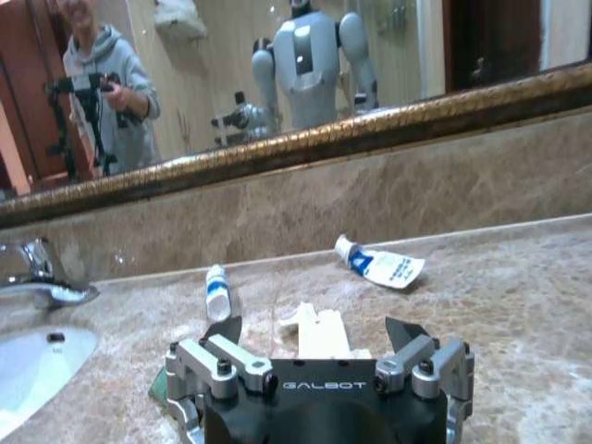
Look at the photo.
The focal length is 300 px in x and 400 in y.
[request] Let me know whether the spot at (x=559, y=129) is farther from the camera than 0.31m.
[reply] Yes
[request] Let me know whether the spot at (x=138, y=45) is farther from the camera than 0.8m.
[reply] Yes
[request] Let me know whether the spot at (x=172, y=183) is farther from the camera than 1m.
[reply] No
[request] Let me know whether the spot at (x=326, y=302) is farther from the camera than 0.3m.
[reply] Yes
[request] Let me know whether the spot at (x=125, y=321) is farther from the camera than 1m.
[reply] No
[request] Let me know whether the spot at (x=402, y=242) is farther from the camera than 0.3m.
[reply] Yes
